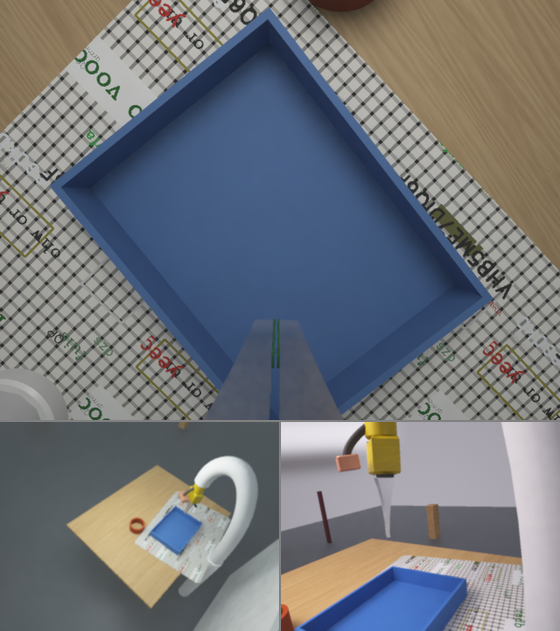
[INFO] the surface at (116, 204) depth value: 11.6 in
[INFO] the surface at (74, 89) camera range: 11.5 in
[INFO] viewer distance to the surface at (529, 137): 11.7 in
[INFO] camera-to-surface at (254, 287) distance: 11.7 in
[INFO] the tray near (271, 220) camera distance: 11.6 in
